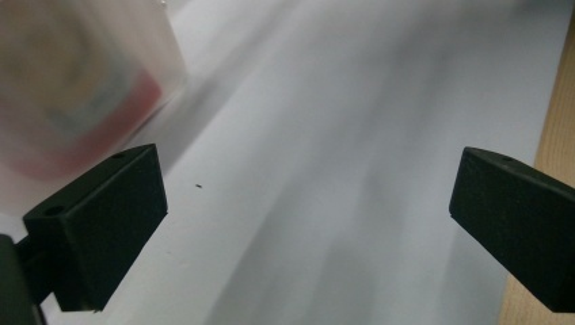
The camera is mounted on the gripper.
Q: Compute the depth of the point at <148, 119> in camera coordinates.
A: I'd estimate 185 millimetres.
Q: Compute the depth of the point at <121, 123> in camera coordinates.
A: I'd estimate 168 millimetres.
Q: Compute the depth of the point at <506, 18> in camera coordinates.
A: I'd estimate 202 millimetres.
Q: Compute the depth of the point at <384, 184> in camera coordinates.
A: I'd estimate 147 millimetres.
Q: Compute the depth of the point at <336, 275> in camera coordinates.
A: I'd estimate 127 millimetres.
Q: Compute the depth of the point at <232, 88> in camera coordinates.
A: I'd estimate 197 millimetres.
